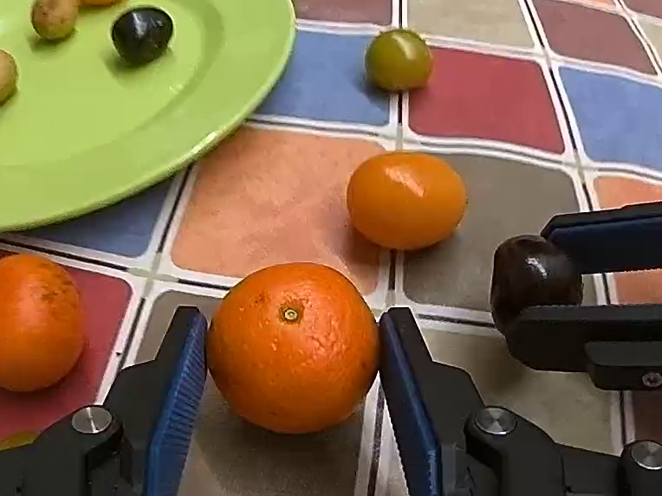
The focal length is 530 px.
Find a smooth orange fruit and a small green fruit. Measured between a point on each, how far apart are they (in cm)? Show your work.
Smooth orange fruit: pixel (407, 197), depth ≈ 15.5 cm
Small green fruit: pixel (396, 59), depth ≈ 21.1 cm
Offset in the image plane ≈ 5.6 cm
Depth offset = 21.1 − 15.5 = 5.6 cm
Straight-line distance = √(offset in the image plane² + depth offset²) = √(5.6² + 5.6²) = 7.9 cm
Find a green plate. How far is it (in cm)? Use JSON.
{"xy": [56, 168], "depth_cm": 18.4}
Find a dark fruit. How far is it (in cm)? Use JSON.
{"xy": [532, 281], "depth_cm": 12.2}
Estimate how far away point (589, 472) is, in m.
0.067
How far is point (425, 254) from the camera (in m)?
0.170
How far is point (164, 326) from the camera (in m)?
0.156
